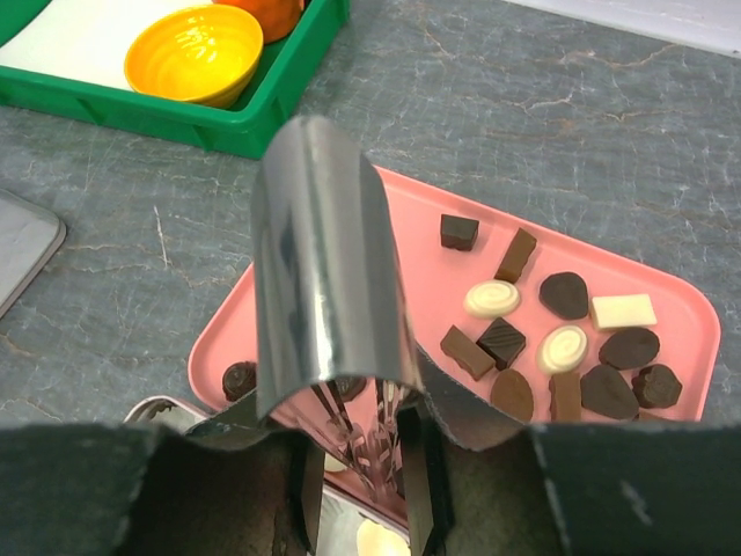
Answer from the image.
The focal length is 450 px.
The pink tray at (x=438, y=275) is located 19.1 centimetres from the end effector's fingertips.
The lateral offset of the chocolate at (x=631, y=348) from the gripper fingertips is 16.6 centimetres right.
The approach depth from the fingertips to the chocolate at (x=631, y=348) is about 6.6 centimetres.
